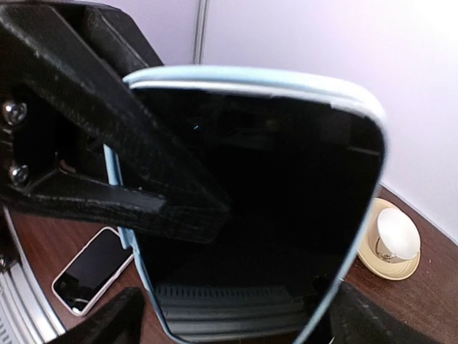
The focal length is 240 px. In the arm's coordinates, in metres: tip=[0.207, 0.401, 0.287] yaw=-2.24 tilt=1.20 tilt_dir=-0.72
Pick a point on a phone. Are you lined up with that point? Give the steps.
Phone: at (102, 259)
Going straight down, the gripper lands at: (236, 300)
Gap right in the image ≈ -0.177 m
Gap up in the image ≈ 0.107 m
Image right, in the arm's axes = (cos(yaw), sin(yaw)) = (cos(-2.24), sin(-2.24)) = (-0.620, -0.784)
Image up, in the arm's axes = (-sin(yaw), cos(yaw)) = (0.784, -0.620)
Move = gap right × image right + gap up × image up = -0.177 × (-0.620, -0.784) + 0.107 × (0.784, -0.620) = (0.194, 0.072) m
Target = tip + move = (0.207, 0.401) + (0.194, 0.072) = (0.401, 0.473) m
Length of the move = √(0.194² + 0.072²) = 0.207 m
Lined up (within 0.02 m)? 0.207 ≥ 0.02, so no
